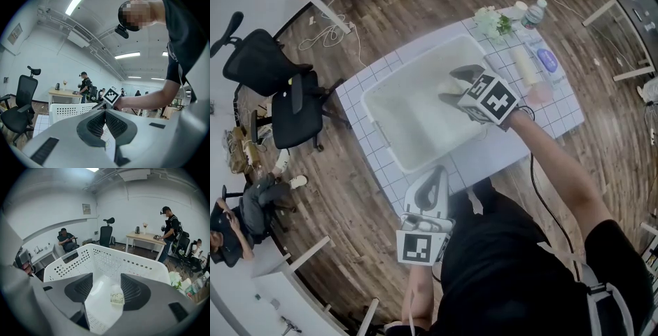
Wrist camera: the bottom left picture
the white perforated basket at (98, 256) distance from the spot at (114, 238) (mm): 2514
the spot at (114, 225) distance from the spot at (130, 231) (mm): 883
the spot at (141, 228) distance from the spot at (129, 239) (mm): 704
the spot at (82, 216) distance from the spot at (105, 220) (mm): 1722
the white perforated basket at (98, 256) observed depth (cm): 28
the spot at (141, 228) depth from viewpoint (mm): 1635
